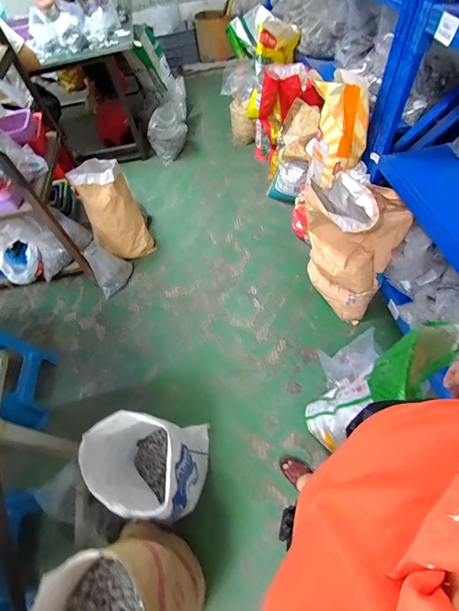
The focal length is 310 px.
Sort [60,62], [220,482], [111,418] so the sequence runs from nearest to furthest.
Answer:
[111,418], [220,482], [60,62]

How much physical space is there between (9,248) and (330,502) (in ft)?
5.672

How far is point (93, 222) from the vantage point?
1603mm

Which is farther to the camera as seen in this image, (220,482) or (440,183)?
(220,482)

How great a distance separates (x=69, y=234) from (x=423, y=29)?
4.886 feet

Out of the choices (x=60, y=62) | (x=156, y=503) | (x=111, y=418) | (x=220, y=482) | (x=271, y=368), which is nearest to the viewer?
(x=111, y=418)

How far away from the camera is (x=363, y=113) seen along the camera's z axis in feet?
3.748

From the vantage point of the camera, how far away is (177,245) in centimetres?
179.7

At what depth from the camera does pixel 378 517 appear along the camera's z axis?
212mm

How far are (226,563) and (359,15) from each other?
2175 millimetres

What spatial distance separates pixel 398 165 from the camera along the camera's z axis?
44.16 inches

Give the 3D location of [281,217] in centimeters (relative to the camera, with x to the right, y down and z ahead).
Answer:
(30.3, -51.3, 178.3)

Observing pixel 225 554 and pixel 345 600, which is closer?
pixel 345 600

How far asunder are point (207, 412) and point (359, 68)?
5.424 feet

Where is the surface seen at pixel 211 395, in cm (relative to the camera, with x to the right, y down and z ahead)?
(-7.5, 38.6, 131.4)

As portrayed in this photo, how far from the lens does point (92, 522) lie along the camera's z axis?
42.10 inches

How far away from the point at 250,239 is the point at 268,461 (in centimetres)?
114.4

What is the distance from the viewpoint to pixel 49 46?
182.9 centimetres

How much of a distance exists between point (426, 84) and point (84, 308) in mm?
1807

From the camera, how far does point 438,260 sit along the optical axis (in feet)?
3.827

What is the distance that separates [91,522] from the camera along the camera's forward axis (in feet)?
3.490

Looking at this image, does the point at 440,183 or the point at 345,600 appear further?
the point at 440,183

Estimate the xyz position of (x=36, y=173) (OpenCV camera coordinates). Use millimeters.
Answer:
(-777, -530, 1234)
